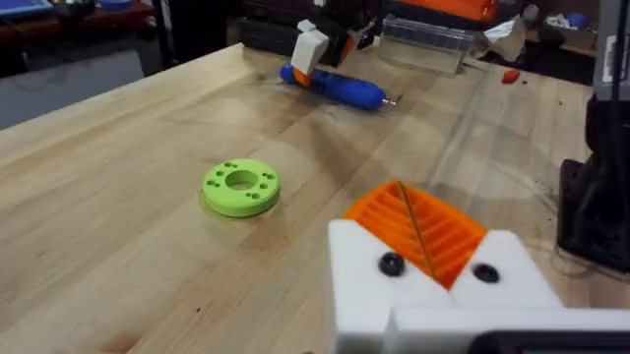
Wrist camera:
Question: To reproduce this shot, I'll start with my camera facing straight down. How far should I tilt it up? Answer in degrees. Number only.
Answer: 53

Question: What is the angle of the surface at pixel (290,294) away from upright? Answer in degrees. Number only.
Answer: 90

